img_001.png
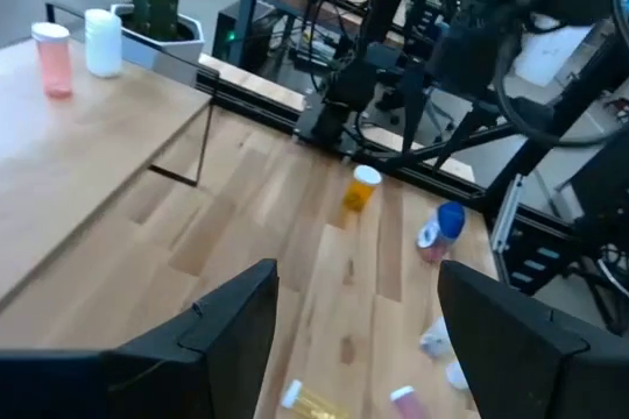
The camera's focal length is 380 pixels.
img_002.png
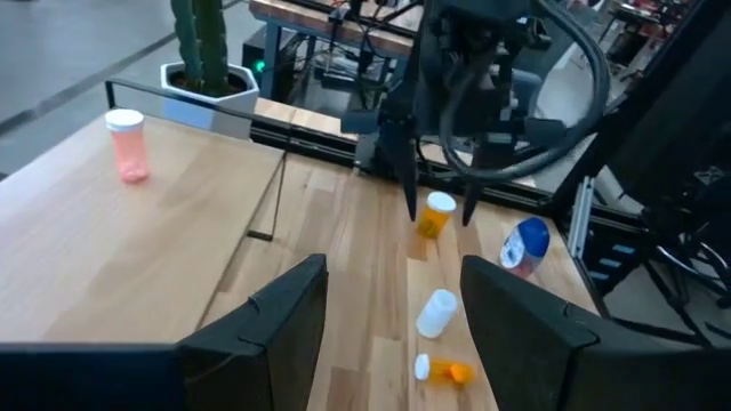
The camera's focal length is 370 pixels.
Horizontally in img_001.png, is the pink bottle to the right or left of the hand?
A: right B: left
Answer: B
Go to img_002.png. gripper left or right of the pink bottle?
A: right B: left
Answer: A
